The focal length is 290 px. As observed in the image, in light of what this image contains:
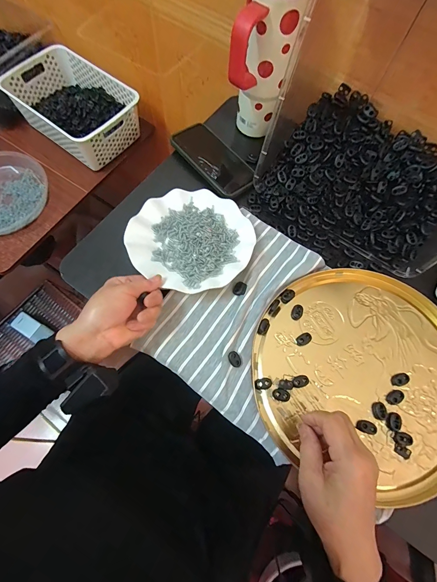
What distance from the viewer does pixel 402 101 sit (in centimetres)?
44.0

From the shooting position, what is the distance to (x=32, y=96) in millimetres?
790

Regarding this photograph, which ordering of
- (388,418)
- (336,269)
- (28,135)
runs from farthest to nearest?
(28,135)
(336,269)
(388,418)

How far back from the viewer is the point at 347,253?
0.46 meters

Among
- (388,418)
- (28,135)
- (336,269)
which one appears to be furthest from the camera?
(28,135)

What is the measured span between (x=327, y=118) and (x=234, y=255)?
26.0 cm

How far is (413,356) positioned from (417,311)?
2.69 inches

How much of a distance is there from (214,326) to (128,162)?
0.64 m

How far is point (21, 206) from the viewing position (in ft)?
2.32

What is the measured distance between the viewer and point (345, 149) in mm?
451

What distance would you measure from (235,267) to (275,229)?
0.11 metres

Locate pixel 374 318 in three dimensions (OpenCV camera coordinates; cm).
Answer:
(22.7, 4.1, 42.1)

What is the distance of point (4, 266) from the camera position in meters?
0.66

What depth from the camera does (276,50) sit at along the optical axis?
0.41 m

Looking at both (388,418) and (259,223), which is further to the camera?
(259,223)

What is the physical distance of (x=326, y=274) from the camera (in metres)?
0.44

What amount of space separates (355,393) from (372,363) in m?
0.05

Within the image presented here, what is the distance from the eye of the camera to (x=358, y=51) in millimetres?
425

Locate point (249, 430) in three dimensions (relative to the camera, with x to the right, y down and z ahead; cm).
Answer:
(4.0, 18.2, 36.9)

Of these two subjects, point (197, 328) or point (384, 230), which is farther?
point (384, 230)

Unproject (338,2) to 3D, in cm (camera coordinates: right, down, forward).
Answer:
(16.4, -39.2, 40.0)

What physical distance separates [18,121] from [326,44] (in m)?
0.79

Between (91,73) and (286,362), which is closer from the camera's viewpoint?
(286,362)
